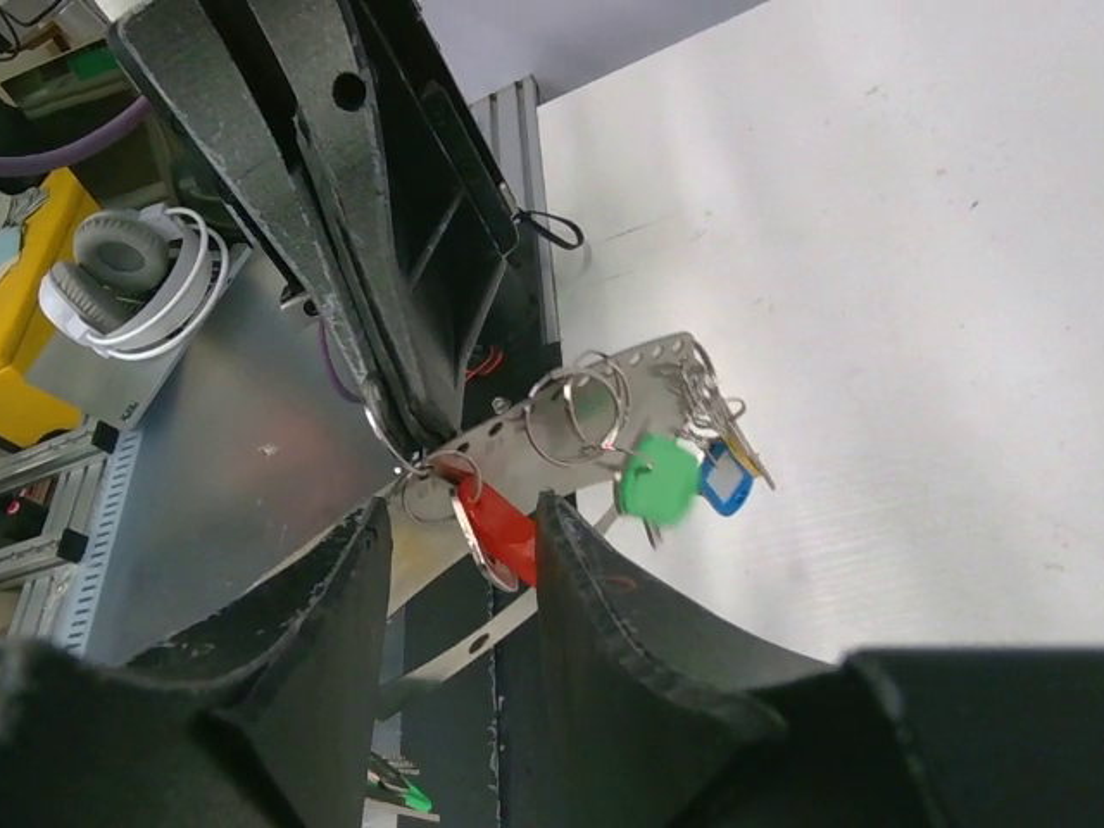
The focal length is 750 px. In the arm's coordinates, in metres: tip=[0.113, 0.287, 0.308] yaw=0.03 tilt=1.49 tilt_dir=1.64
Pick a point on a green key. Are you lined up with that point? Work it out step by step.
Green key: pixel (658, 478)
Spot straight below the gripper: (479, 523)
Error right in the picture ~ 0.031 m
Error up in the picture ~ 0.016 m
Picture right, in the arm's axes = (cos(yaw), sin(yaw)) = (cos(0.03), sin(0.03)) = (1.000, 0.030)
Picture up, in the arm's axes = (-sin(yaw), cos(yaw)) = (-0.030, 1.000)
Move = error right * picture right + error up * picture up = 0.031 * (1.000, 0.030) + 0.016 * (-0.030, 1.000) = (0.031, 0.017) m
New position = tip + move = (0.113, 0.287) + (0.031, 0.017) = (0.144, 0.304) m
Length of the move = sqrt(0.031**2 + 0.017**2) = 0.035 m
Lined up (within 0.02 m)? 0.035 >= 0.02, so no
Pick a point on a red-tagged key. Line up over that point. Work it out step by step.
Red-tagged key: pixel (506, 530)
Spot straight below the gripper: (479, 523)
Error right in the picture ~ 0.004 m
Error up in the picture ~ -0.002 m
Picture right, in the arm's axes = (cos(yaw), sin(yaw)) = (cos(0.03), sin(0.03)) = (1.000, 0.030)
Picture up, in the arm's axes = (-sin(yaw), cos(yaw)) = (-0.030, 1.000)
Move = error right * picture right + error up * picture up = 0.004 * (1.000, 0.030) + (-0.002) * (-0.030, 1.000) = (0.004, -0.002) m
New position = tip + move = (0.113, 0.287) + (0.004, -0.002) = (0.117, 0.285) m
Length of the move = sqrt(0.004**2 + (-0.002)**2) = 0.004 m
Already lined up (within 0.02 m)? 0.004 < 0.02, so yes
